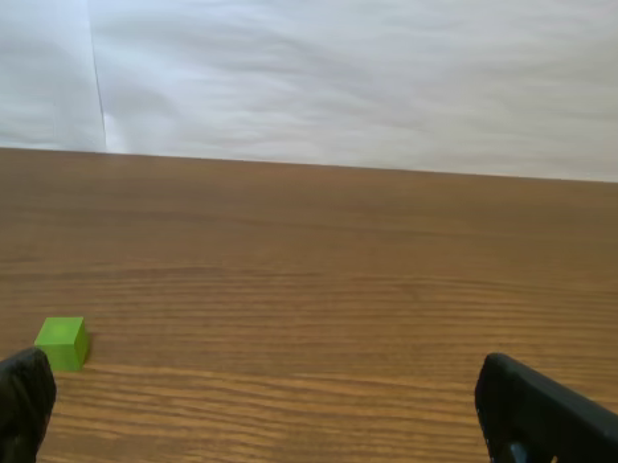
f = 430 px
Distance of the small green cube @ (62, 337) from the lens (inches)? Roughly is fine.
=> Looks like 12 in.
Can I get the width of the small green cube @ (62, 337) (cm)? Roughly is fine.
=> About 3 cm.
